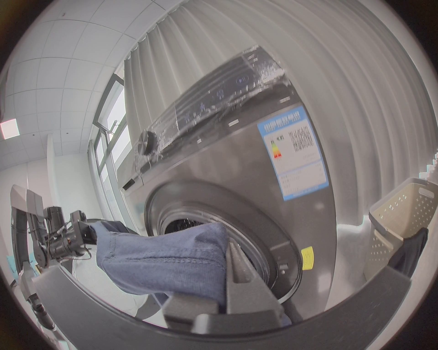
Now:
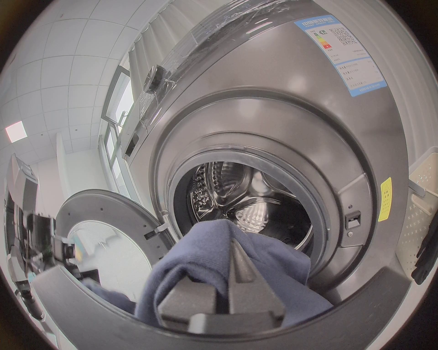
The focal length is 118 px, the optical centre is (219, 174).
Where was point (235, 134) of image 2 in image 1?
[204, 206]
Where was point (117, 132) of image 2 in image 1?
[107, 140]
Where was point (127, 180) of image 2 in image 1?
[115, 189]
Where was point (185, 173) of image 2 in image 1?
[172, 221]
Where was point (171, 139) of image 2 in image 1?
[161, 194]
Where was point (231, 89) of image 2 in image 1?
[201, 179]
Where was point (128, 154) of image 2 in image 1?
[125, 188]
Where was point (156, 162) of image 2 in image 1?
[150, 204]
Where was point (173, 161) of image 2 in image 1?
[163, 208]
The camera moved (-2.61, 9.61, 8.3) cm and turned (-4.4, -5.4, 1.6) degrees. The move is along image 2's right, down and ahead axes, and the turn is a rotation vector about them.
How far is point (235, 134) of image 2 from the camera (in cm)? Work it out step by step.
Same point in image 1: (204, 206)
Lens distortion: small
Without the rotation = (204, 206) rotated by (4.4, 5.4, -1.6) degrees = (216, 196)
Shift in y = 196 − 134 = 62 px
Pixels from centre = 196 − 174 = 22 px
Depth = (focal length × move down − pixels from centre × move ahead) / shift = (118 × 9.61 − 22 × 8.3) / 62 = (1133.98 − 182.6) / 62 = 951.38 / 62 = 15.3 cm
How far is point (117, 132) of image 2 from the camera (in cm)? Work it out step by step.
Same point in image 1: (107, 140)
Lens distortion: too large to triangulate
Estimated depth ≈ 211.4 cm
